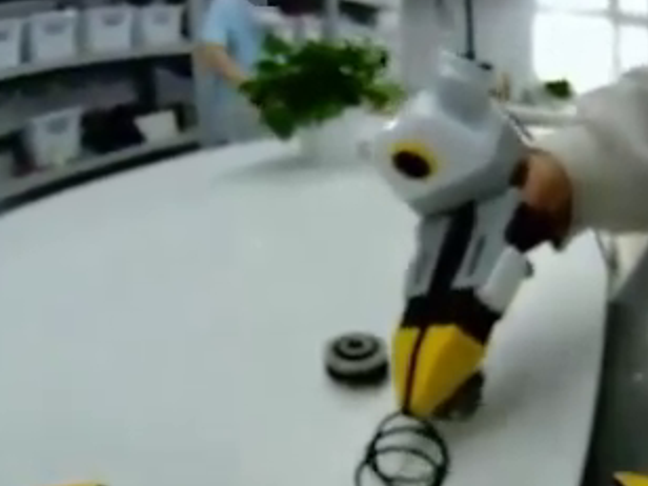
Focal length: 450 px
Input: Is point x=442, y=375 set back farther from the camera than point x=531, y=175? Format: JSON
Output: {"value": false}
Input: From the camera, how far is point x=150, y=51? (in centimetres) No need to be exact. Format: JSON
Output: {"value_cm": 218}
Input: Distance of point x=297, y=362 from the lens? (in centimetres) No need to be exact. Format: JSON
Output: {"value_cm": 30}
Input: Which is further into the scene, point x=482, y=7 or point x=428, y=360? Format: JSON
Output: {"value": "point x=482, y=7"}
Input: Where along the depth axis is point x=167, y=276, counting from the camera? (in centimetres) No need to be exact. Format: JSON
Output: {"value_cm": 47}
